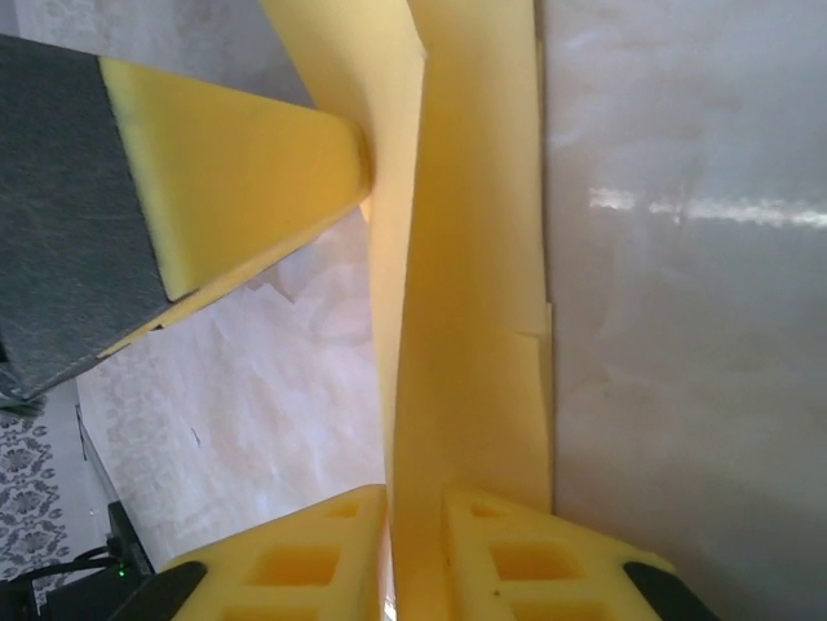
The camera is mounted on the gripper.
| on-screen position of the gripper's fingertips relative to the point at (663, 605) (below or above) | Above. |
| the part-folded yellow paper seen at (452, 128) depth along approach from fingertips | 1.9 cm. |
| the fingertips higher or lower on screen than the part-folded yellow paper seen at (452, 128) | Lower. |
